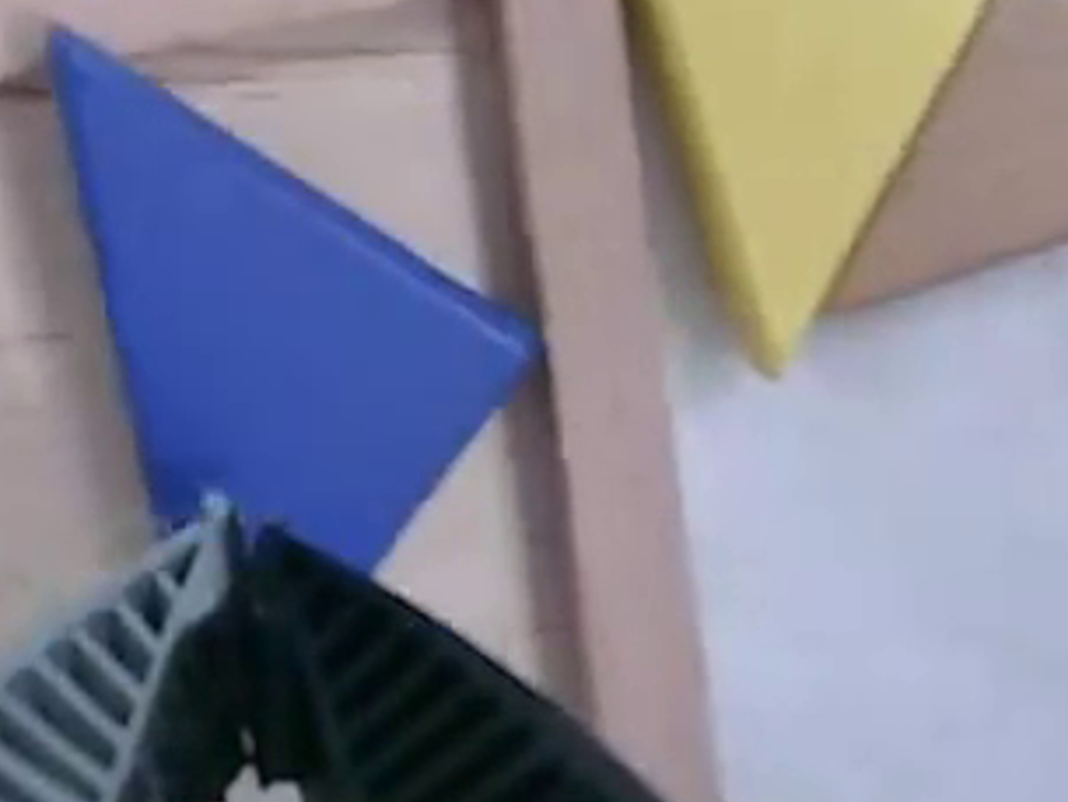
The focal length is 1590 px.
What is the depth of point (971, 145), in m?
0.124
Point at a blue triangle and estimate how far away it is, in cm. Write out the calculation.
Position in the image: (313, 369)
Edges: (137, 439), (302, 182)
Span in the image = √((302 - 137)² + (439 - 182)²) = 305 px
Actual span ≈ 2.5 cm
Depth = focal length × actual span / span in the image = 1590 × 2.5 / 305 = 13.0 cm
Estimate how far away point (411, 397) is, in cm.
12.8
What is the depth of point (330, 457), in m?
0.129
